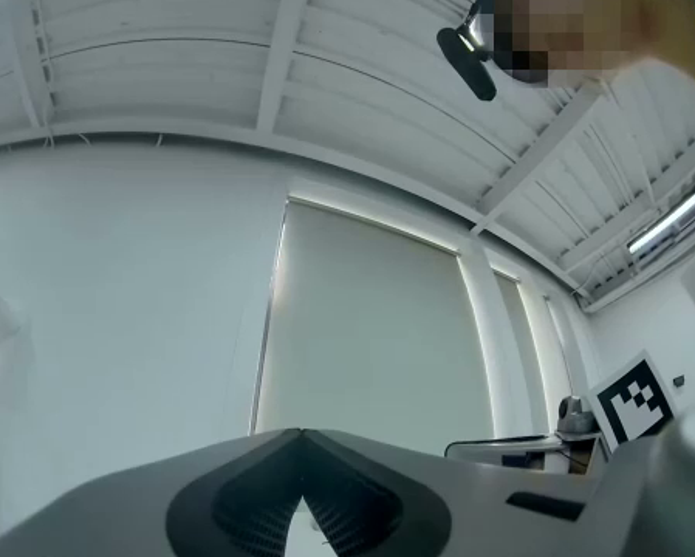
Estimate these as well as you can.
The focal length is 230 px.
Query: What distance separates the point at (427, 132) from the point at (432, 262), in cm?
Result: About 97.8 centimeters
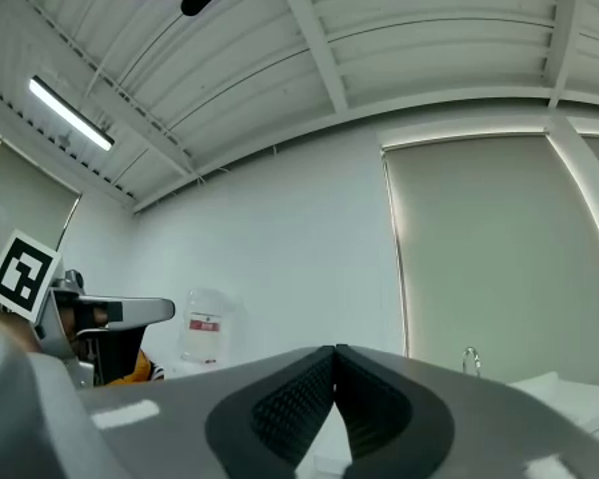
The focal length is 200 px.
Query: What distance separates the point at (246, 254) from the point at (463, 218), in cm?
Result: About 154.1 centimeters
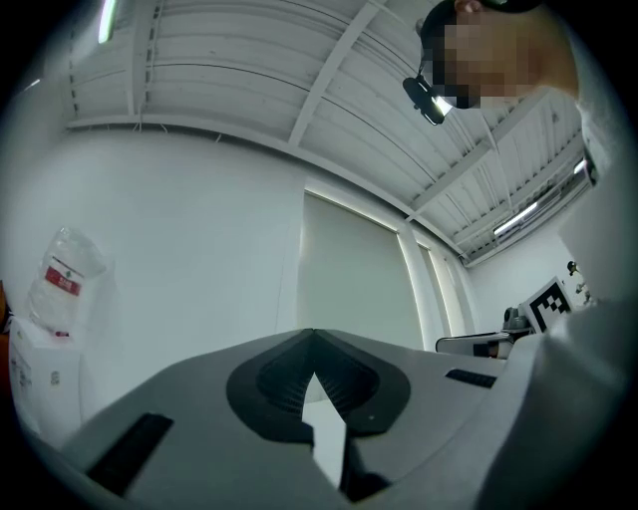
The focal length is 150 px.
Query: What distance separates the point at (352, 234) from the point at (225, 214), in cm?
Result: About 119.6 centimeters
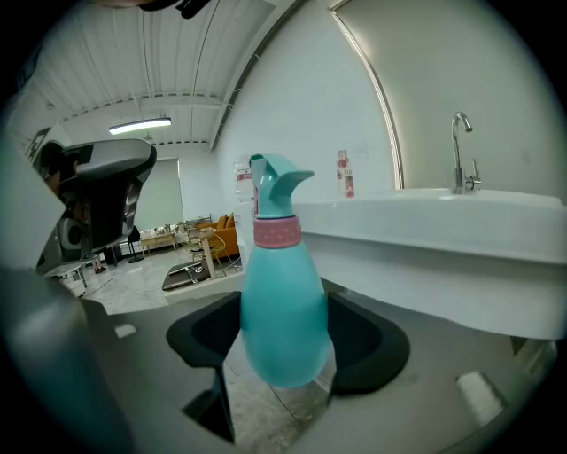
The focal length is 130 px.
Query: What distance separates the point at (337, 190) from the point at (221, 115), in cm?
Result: About 282.4 centimeters
